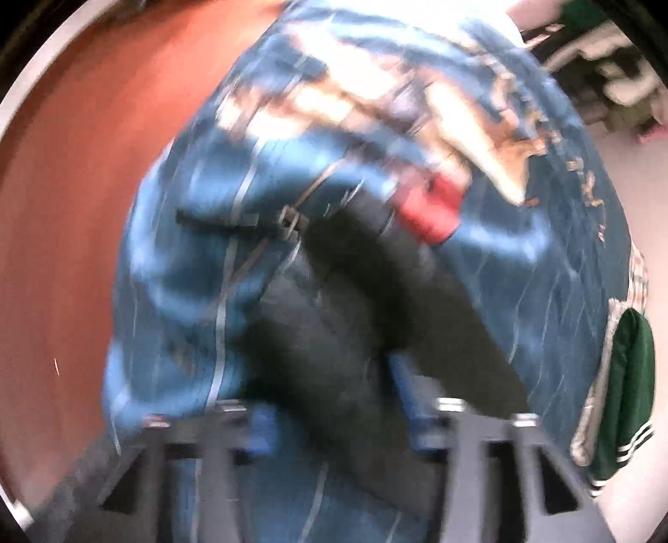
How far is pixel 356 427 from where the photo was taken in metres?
0.111

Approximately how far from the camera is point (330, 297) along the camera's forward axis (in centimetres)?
12.5

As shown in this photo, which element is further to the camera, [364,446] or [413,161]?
[413,161]

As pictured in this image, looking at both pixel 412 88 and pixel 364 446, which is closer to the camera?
pixel 364 446

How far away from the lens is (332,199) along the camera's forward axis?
0.154 meters

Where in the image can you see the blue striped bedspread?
(531, 251)

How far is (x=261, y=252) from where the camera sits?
0.149 meters

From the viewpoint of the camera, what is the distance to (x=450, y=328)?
135 mm

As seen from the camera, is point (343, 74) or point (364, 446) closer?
point (364, 446)

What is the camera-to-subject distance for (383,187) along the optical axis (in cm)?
15.9

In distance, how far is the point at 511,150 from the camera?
7.79 inches

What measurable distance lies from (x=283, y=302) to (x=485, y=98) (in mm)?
276

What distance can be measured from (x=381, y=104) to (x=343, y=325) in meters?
0.167

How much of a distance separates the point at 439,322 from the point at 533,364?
0.479 ft

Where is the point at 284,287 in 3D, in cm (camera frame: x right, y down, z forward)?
(-2.4, 0.8, 12.5)

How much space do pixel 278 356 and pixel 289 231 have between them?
0.229 feet

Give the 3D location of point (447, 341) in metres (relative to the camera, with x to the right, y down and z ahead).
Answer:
(0.063, 0.039, 0.133)

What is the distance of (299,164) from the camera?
154 millimetres
